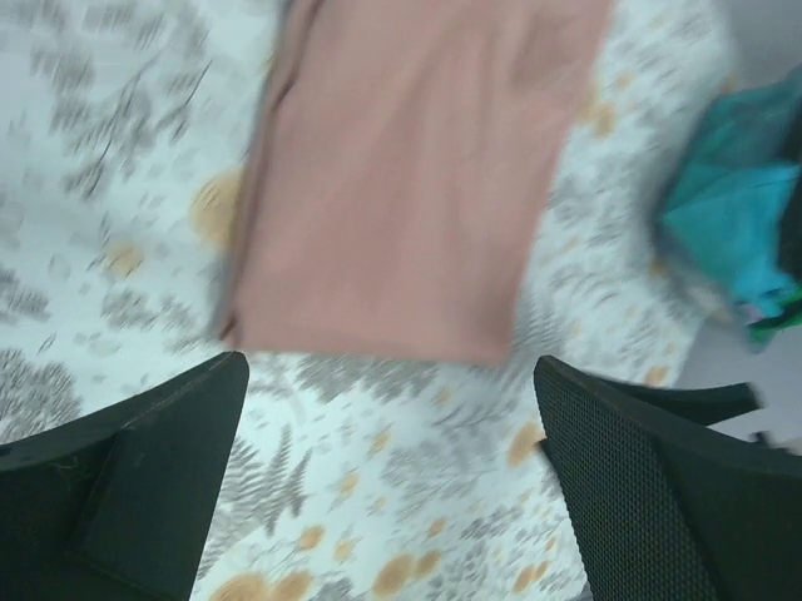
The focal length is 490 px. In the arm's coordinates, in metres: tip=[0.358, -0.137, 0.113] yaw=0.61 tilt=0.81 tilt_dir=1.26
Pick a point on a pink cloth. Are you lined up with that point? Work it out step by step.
Pink cloth: at (419, 115)
Going straight down, the gripper lands at: (228, 263)
Error right in the image ≈ 0.121 m
Error up in the image ≈ 0.062 m
Image right, in the arm's axes = (cos(yaw), sin(yaw)) = (cos(0.61), sin(0.61)) = (0.820, 0.573)
Image up, in the arm's axes = (-sin(yaw), cos(yaw)) = (-0.573, 0.820)
Move = error right · image right + error up · image up = 0.121 · (0.820, 0.573) + 0.062 · (-0.573, 0.820) = (0.064, 0.120) m
New position = tip + move = (0.358, -0.137) + (0.064, 0.120) = (0.422, -0.017) m
Length of the move = √(0.064² + 0.120²) = 0.136 m
Lined up (within 0.02 m)? 0.136 ≥ 0.02, so no
